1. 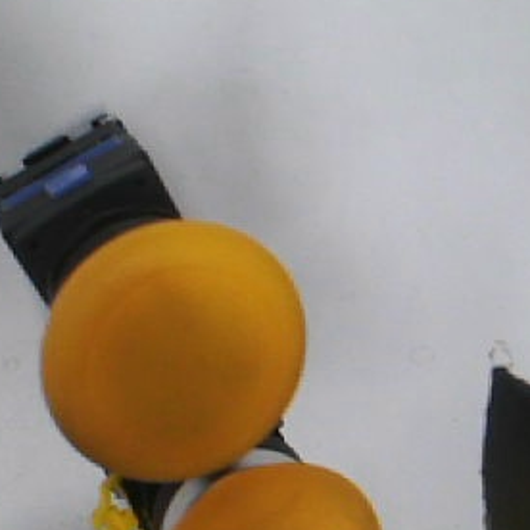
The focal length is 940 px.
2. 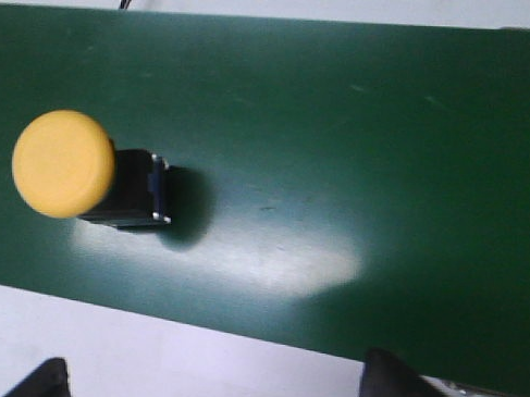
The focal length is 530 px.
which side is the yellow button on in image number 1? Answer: Left
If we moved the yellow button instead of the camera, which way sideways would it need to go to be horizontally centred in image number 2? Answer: Right
